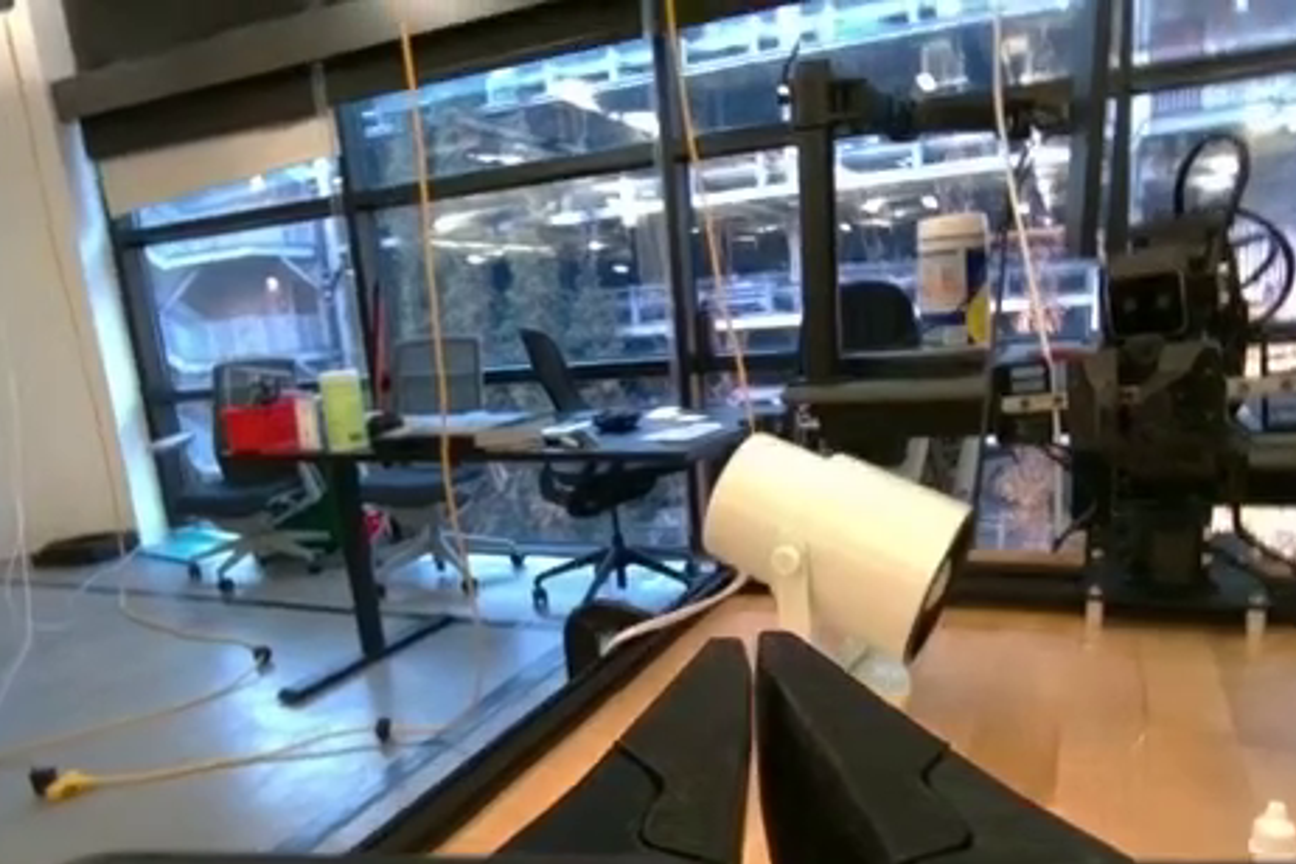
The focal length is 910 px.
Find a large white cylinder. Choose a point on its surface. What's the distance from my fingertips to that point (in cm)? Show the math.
Where the fingertips would meet: pixel (757, 674), depth ≈ 11.0 cm
Large white cylinder: pixel (873, 528), depth ≈ 54.1 cm
Forward = object depth − fingertip depth = 54.1 − 11.0 = 43.1 cm
Right of the fingertips ≈ 10.9 cm
Down from the fingertips ≈ -1.1 cm
Total distance = √(forward² + right² + down²) = √(43.1² + 10.9² + (-1.1)²) = 44.5 cm
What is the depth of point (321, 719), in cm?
280.2
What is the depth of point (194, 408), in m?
4.64
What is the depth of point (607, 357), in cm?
387.3
